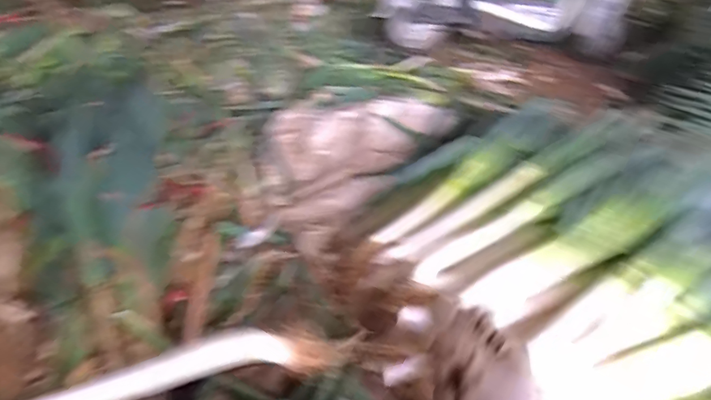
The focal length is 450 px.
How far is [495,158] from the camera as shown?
1176mm

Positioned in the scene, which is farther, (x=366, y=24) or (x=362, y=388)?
(x=366, y=24)

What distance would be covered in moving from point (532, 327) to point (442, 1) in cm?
192.7

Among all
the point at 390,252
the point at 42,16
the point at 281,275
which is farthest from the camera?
the point at 42,16

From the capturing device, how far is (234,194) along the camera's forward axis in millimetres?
1220

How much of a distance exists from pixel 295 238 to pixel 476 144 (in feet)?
1.85

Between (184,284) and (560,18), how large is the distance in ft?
6.76

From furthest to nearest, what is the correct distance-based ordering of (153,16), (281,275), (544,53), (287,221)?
(544,53) → (153,16) → (287,221) → (281,275)

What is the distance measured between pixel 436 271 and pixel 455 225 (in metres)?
0.16

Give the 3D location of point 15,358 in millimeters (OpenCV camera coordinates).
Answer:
(-617, 287, 813)

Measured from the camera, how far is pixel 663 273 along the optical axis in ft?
2.67

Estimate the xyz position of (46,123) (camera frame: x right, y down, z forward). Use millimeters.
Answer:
(-821, -202, 1188)

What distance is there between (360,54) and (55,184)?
157.8 centimetres

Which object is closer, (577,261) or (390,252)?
(577,261)

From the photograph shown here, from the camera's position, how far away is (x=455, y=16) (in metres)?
2.19

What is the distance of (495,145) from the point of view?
1.22m

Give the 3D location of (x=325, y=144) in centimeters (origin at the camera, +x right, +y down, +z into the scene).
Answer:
(-9.9, -18.1, 146.6)

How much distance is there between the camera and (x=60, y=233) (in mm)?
1027

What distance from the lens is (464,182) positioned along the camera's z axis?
1134 millimetres

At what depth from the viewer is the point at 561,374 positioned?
748 mm

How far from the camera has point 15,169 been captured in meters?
1.05

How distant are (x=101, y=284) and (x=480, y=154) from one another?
0.95 meters

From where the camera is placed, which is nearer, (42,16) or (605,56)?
(42,16)
